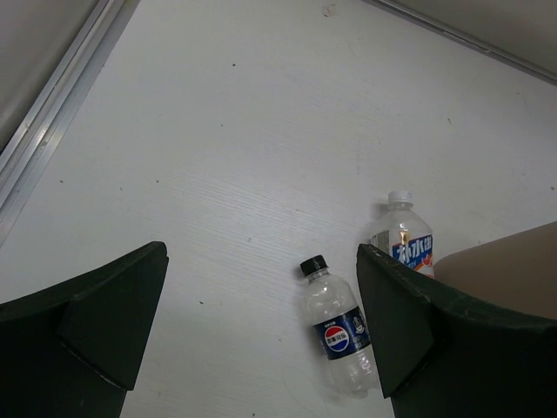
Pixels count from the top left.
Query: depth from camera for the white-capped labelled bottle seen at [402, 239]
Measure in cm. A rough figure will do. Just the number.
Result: 40
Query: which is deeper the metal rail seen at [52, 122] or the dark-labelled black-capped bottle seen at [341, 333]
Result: metal rail
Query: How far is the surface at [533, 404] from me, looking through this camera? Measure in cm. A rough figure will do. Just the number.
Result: 5
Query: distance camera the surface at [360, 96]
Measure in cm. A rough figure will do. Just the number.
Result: 52
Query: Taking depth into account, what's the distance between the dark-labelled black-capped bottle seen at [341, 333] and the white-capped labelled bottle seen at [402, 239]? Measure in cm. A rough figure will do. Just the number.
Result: 13
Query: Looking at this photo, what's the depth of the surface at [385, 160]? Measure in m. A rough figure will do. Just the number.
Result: 0.50
